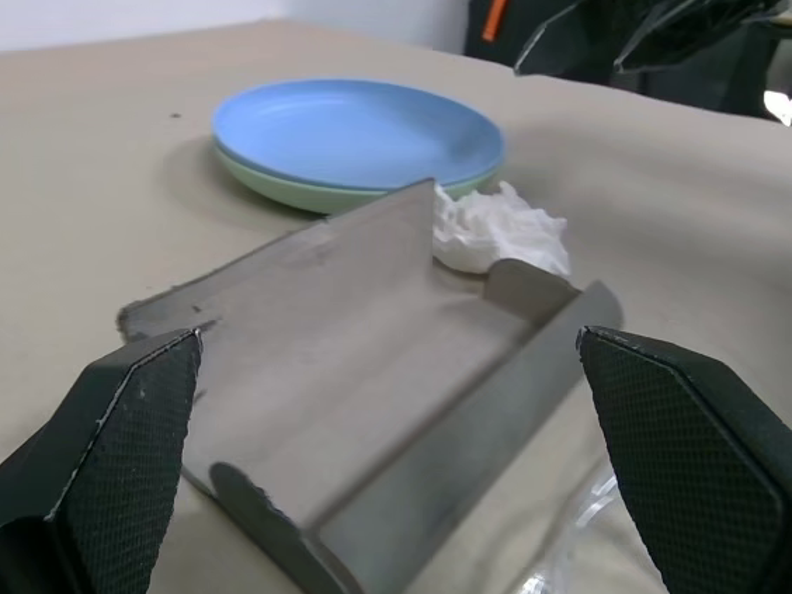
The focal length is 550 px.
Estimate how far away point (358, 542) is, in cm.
12.1
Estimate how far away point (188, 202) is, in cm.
32.6
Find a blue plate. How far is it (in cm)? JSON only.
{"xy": [396, 139], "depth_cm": 41.9}
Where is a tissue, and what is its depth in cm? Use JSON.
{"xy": [478, 228], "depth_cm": 27.2}
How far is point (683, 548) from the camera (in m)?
0.071
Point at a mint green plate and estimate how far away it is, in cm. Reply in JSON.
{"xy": [312, 198], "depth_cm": 31.2}
